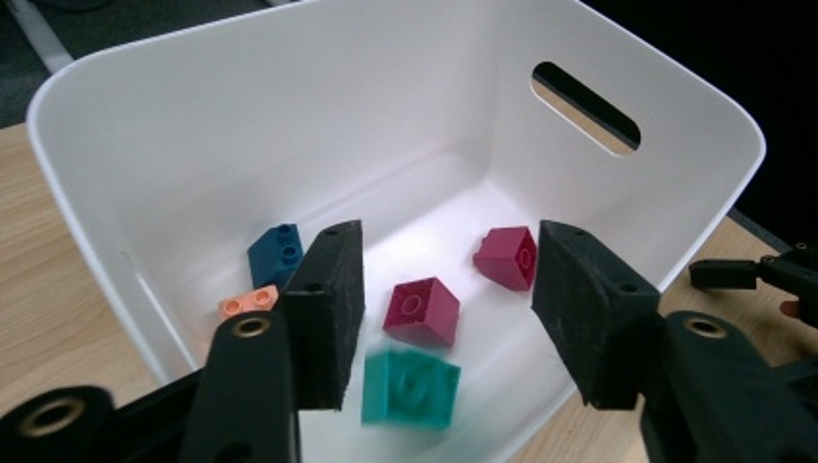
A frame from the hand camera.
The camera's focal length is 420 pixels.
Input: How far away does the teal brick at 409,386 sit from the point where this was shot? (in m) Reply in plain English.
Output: The depth is 0.215 m.
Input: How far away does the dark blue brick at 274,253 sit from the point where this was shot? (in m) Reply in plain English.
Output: The depth is 0.239 m.
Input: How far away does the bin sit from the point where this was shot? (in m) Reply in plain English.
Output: The depth is 0.221 m.
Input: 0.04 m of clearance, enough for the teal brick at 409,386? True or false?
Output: False
